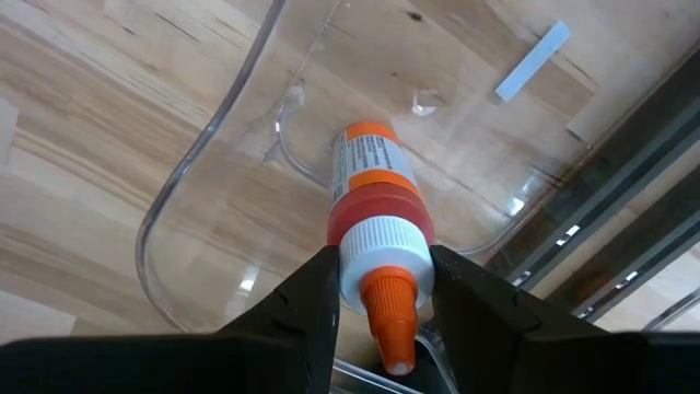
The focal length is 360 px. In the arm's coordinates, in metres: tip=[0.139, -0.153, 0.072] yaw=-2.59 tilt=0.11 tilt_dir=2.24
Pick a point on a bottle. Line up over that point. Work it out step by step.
Bottle: at (372, 197)
Spot straight below the gripper: (390, 258)
Offset right in the picture ≈ -0.006 m
Offset up in the picture ≈ 0.018 m
Picture right, in the arm's axes = (cos(yaw), sin(yaw)) = (cos(-2.59), sin(-2.59)) = (-0.852, -0.524)
Picture up, in the arm's axes = (-sin(yaw), cos(yaw)) = (0.524, -0.852)
Move = offset right · picture right + offset up · picture up = -0.006 · (-0.852, -0.524) + 0.018 · (0.524, -0.852) = (0.015, -0.012) m
Goal = tip + move = (0.139, -0.153) + (0.015, -0.012) = (0.154, -0.165) m
Distance to move = √(0.015² + (-0.012)²) = 0.019 m
Lined up already (within 0.02 m)? 0.019 < 0.02, so yes
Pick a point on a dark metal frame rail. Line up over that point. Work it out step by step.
Dark metal frame rail: at (608, 201)
Spot straight below the gripper: (390, 258)
Offset right in the picture ≈ 0.121 m
Offset up in the picture ≈ -0.018 m (measured parallel to the ground, though from here the point appears above the landing spot)
Picture right, in the arm's axes = (cos(yaw), sin(yaw)) = (cos(-2.59), sin(-2.59)) = (-0.852, -0.524)
Picture up, in the arm's axes = (-sin(yaw), cos(yaw)) = (0.524, -0.852)
Move = offset right · picture right + offset up · picture up = 0.121 · (-0.852, -0.524) + (-0.018) · (0.524, -0.852) = (-0.113, -0.048) m
Goal = tip + move = (0.139, -0.153) + (-0.113, -0.048) = (0.026, -0.201) m
Distance to move = √((-0.113)² + (-0.048)²) = 0.123 m
Lined up already (within 0.02 m)? 0.123 ≥ 0.02, so no
